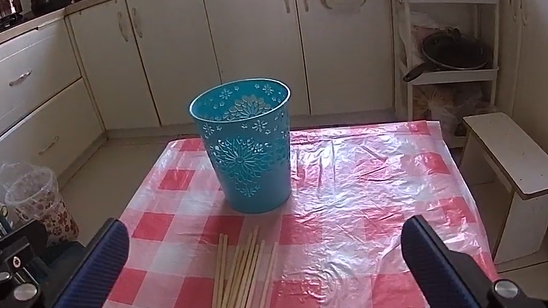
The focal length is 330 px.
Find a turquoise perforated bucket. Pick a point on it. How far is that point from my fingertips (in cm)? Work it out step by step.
Where the fingertips would meet: pixel (267, 220), depth ≈ 12.9 cm
Turquoise perforated bucket: pixel (246, 145), depth ≈ 39.8 cm
Forward = object depth - fingertip depth = 39.8 - 12.9 = 26.9 cm
Right of the fingertips ≈ -2.3 cm
Down from the fingertips ≈ -1.6 cm
Distance = √(forward² + right² + down²) = √(26.9² + (-2.3)² + (-1.6)²) = 27.0 cm
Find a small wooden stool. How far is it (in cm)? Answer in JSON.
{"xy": [516, 167], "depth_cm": 64.2}
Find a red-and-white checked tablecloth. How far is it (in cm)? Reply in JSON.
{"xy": [351, 286], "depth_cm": 32.6}
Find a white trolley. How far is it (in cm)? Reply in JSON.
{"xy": [450, 77], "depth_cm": 99.2}
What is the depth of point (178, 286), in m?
0.36
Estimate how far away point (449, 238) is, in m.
0.34
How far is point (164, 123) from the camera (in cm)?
161.0
